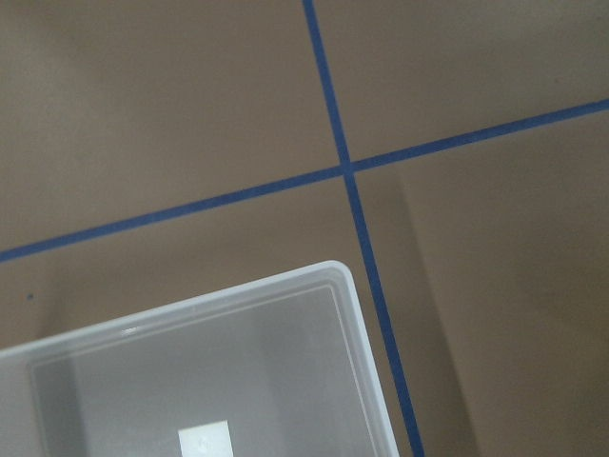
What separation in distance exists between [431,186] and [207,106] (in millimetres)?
224

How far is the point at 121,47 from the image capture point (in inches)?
17.27

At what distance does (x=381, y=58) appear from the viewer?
16.54 inches

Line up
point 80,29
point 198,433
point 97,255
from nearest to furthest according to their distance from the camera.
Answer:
point 198,433 → point 97,255 → point 80,29

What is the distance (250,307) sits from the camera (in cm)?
40.0

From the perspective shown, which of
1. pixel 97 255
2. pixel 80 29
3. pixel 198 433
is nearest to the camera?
pixel 198 433

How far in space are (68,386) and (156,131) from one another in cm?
24.9

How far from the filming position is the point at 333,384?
38.8 centimetres

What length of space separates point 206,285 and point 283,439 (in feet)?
0.496

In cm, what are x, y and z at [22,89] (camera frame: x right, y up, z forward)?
(-28.3, 14.2, 44.1)

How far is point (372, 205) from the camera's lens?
1.330 feet

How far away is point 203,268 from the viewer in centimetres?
40.9

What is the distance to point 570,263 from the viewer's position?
388 millimetres

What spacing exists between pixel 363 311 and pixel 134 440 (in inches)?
9.20

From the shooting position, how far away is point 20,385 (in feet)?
1.333

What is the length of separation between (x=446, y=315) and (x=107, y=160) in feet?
1.143

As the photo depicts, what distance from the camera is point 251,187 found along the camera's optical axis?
41.5 centimetres

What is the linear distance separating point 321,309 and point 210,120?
20.7 cm

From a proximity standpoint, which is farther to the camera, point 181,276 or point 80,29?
point 80,29

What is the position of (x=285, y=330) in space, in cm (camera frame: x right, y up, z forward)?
(-1.7, -8.9, 39.6)

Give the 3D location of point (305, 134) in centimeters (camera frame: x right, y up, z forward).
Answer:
(0.1, 9.1, 41.7)

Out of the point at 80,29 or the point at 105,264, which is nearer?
the point at 105,264

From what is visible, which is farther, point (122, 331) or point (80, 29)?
point (80, 29)
